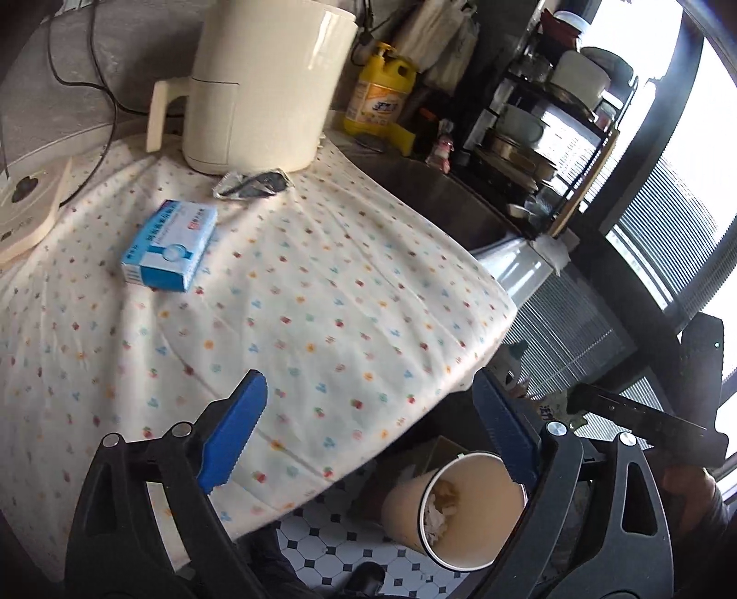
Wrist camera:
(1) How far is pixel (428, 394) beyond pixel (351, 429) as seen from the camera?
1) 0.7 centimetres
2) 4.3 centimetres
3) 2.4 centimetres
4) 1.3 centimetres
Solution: 2
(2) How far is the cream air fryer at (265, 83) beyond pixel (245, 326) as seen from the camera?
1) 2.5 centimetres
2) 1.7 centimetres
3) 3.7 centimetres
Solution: 3
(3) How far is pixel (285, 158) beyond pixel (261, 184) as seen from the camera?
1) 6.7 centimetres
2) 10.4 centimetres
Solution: 1
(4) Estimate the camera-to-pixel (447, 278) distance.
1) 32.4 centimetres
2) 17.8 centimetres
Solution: 1
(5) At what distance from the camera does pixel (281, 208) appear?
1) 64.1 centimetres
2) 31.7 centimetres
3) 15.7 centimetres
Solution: 2
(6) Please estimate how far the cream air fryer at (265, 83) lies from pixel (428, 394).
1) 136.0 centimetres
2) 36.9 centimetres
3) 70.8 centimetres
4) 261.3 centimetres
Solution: 2
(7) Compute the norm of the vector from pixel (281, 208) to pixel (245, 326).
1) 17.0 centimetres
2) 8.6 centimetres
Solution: 1
